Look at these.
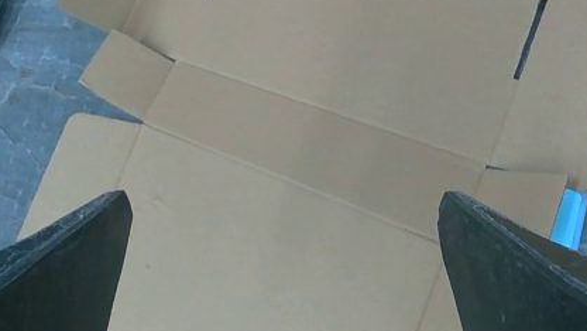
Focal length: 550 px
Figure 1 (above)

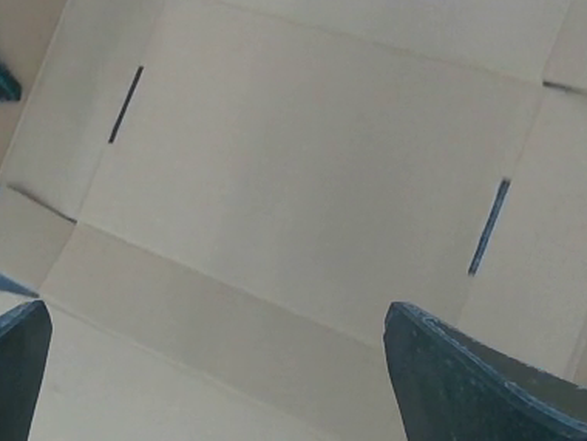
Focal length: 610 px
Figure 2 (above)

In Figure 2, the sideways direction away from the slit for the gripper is left.
